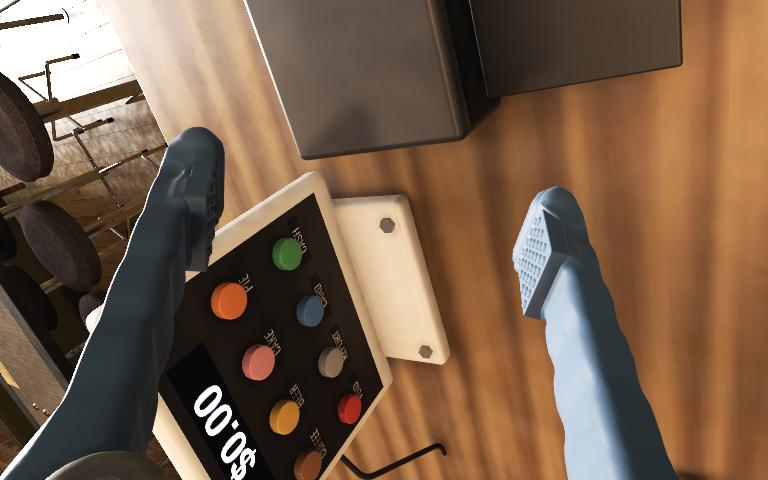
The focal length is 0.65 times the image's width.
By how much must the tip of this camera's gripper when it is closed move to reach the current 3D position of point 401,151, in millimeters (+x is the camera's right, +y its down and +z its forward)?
(17, -61, 246)

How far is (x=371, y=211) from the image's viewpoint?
44.2 centimetres

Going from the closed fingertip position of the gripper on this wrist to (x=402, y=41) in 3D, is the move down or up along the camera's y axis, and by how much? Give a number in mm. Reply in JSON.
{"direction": "up", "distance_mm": 96}

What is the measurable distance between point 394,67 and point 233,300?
192mm

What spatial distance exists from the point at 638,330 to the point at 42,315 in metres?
2.414

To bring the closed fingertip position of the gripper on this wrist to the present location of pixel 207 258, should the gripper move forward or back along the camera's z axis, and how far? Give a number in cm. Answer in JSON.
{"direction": "back", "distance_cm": 3.1}

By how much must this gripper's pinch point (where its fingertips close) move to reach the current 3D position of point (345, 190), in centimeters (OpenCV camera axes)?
(-3.4, -3.3, 29.8)

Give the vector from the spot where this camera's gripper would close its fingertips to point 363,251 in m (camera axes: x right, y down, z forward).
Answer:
(-0.017, 0.025, 0.295)

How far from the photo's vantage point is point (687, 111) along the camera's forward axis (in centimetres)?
30.7

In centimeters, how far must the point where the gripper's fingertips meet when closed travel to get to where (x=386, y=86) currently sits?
14.1

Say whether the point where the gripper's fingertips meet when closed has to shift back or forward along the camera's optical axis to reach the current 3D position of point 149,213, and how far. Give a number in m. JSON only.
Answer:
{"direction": "back", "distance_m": 0.050}

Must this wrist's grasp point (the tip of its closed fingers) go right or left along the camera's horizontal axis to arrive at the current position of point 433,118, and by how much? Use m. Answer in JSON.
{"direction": "right", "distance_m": 0.031}

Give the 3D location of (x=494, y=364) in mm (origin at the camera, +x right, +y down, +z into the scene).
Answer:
(108, 122, 490)

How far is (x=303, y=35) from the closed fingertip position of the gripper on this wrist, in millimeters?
177

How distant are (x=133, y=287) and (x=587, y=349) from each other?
0.099 m

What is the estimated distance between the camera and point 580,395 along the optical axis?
112mm

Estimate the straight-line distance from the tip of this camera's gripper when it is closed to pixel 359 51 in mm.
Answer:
151

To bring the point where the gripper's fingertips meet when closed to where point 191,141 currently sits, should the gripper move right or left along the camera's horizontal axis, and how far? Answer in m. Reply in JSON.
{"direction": "left", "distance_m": 0.056}

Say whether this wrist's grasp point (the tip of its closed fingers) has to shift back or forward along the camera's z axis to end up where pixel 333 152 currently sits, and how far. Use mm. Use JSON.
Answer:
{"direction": "forward", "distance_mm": 163}

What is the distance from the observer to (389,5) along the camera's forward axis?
0.887 feet
